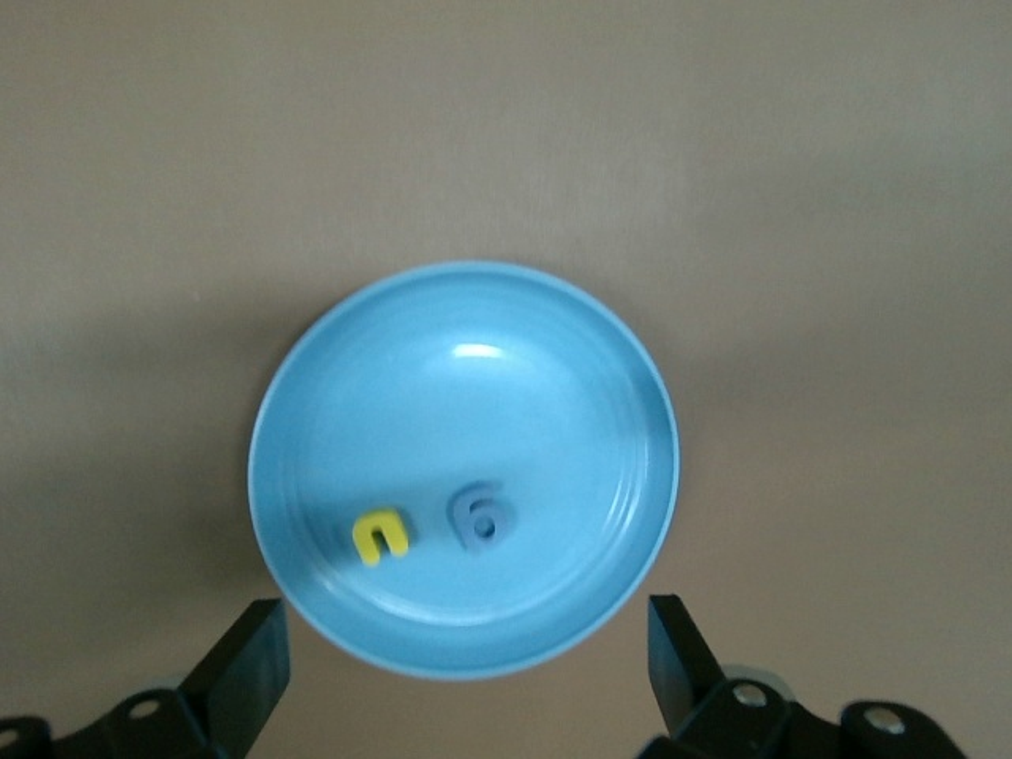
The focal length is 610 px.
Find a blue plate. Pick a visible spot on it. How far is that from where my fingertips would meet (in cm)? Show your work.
Where the fingertips would meet: at (469, 604), depth ≈ 16.4 cm
Blue plate: at (468, 418), depth ≈ 29.4 cm
Ahead = object depth - fingertip depth = 29.4 - 16.4 = 13.0 cm
Right of the fingertips ≈ -0.9 cm
Down from the fingertips ≈ -4.2 cm
Straight-line distance = sqrt(ahead^2 + right^2 + down^2) = sqrt(13.0^2 + (-0.9)^2 + (-4.2)^2) = 13.7 cm
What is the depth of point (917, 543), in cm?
35.7
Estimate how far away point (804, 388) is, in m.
0.328
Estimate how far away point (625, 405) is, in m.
0.299
